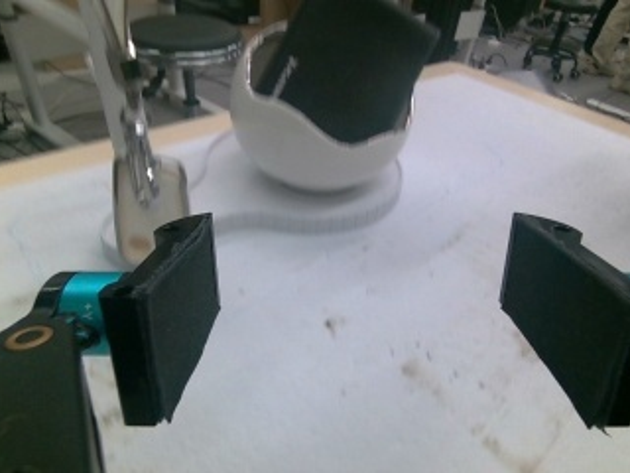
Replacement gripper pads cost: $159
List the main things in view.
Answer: Gripper fingers, white bowl, dark box-like object, metal item, table, stool
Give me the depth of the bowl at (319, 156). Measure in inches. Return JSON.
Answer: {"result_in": 11.2}
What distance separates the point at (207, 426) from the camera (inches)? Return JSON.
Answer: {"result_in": 7.9}
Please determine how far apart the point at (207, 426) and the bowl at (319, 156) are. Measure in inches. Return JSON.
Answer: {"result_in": 6.8}
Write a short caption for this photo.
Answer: Gripper facing a white bowl on a table
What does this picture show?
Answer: Two black gripper fingers reach over a stained white tabletop, with a white bowl holding a dark box-like object and a metal utensil or tool in front of them.
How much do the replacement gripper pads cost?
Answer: $159
